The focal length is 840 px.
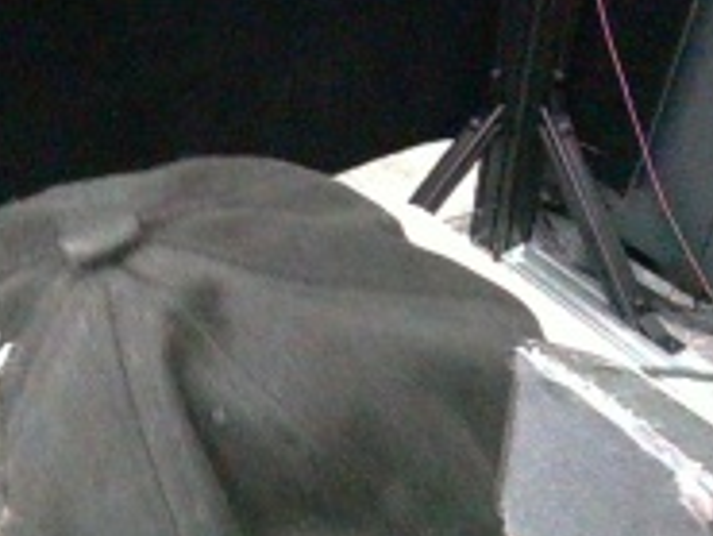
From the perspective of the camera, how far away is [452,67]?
5.002ft

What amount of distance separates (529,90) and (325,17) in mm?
337

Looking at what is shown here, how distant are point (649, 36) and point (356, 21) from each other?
0.422m

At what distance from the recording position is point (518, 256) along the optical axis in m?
1.543

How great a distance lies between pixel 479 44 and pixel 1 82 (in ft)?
2.755

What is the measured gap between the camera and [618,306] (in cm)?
144.0

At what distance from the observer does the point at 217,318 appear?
195 millimetres

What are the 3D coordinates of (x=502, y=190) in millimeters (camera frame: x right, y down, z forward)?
(232, -125, 1489)

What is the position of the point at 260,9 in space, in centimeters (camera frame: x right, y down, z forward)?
(-14.1, -36.8, 122.0)

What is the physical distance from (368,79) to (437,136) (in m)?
0.228

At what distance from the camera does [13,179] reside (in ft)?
3.559

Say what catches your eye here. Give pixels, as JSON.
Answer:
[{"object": "cap", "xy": [225, 445]}]

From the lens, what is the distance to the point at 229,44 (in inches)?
47.79

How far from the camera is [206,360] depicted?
18.7 cm

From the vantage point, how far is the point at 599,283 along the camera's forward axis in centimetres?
148.8
